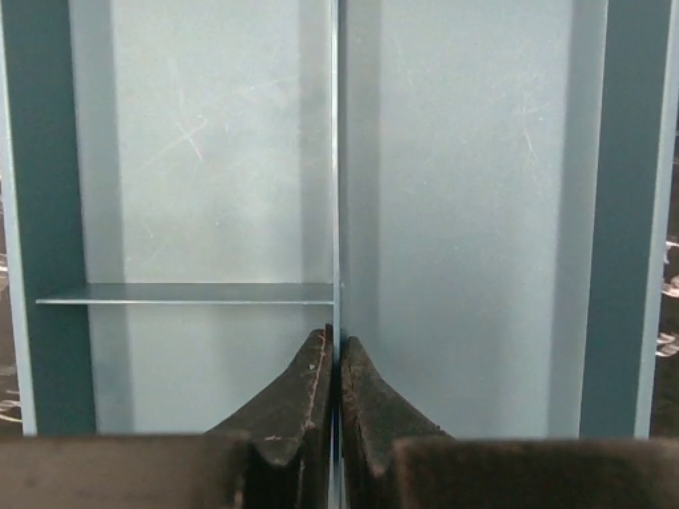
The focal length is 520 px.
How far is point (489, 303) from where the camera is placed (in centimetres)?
15.3

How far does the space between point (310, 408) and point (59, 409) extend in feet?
0.32

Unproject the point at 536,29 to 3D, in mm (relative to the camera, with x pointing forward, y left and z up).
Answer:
(146, -54, 62)

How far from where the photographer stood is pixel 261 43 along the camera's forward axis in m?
0.15

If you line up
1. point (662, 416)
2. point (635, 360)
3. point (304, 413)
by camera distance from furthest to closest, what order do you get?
point (662, 416) → point (635, 360) → point (304, 413)

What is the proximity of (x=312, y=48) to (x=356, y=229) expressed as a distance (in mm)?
52

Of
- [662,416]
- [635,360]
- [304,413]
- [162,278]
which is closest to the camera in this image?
[304,413]

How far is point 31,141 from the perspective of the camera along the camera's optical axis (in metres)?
0.14

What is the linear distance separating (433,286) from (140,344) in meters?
0.09

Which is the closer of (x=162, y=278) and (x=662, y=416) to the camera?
(x=162, y=278)

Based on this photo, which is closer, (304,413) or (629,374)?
(304,413)

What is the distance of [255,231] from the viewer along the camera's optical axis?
6.11 inches

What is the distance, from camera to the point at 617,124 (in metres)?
0.14

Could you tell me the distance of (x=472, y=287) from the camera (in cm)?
15.2

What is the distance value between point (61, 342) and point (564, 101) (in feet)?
0.52

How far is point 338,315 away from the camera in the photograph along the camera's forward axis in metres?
0.14

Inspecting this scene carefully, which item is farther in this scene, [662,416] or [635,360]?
[662,416]

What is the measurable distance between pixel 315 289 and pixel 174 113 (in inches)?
2.58

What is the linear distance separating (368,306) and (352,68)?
6.7 cm

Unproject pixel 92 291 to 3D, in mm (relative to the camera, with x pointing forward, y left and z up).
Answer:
(150, 71, -11)

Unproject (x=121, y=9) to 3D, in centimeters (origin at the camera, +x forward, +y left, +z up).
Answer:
(15.2, 6.2, 7.0)

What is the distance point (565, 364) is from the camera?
0.15 m

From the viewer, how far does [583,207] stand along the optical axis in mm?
150
